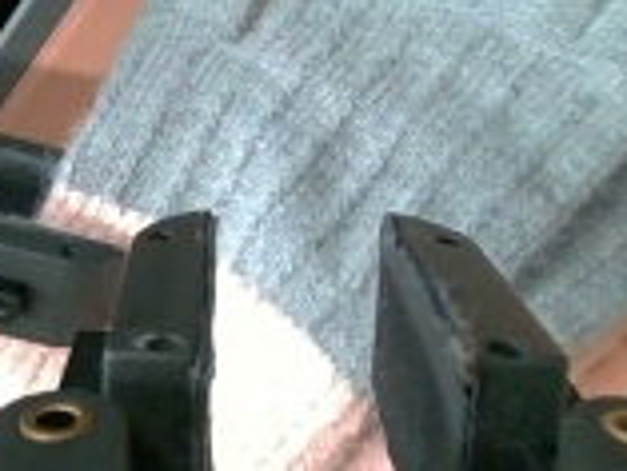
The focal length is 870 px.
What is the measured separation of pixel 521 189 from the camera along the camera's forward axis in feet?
0.56

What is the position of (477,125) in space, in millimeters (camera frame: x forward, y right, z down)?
(174, 31, -21)

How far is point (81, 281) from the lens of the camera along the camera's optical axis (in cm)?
16.2

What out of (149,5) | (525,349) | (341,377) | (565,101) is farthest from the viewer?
(149,5)

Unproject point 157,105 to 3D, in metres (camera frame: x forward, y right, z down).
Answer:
(0.188, -0.035, -0.029)

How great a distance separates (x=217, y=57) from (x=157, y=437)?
5.33 inches

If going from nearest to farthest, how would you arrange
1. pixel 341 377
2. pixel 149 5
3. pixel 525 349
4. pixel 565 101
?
1. pixel 525 349
2. pixel 341 377
3. pixel 565 101
4. pixel 149 5

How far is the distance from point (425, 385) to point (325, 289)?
8.0 cm

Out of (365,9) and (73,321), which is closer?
(73,321)

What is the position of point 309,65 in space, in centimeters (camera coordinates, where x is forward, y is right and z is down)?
(18.6, -0.1, -3.6)

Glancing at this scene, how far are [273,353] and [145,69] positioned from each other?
0.242 ft

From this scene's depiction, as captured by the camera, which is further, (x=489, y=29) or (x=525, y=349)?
(x=489, y=29)

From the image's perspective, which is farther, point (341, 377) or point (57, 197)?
point (57, 197)

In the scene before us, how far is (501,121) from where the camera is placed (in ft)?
0.57

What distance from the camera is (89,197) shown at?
0.18 m

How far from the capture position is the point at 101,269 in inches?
6.44

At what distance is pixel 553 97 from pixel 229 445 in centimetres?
9.3

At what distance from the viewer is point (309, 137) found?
0.17 m

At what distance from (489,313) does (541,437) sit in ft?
0.04

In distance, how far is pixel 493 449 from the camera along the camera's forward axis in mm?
72

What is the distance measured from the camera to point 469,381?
7.1cm

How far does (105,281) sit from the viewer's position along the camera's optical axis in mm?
165

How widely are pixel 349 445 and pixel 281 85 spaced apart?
0.245 ft
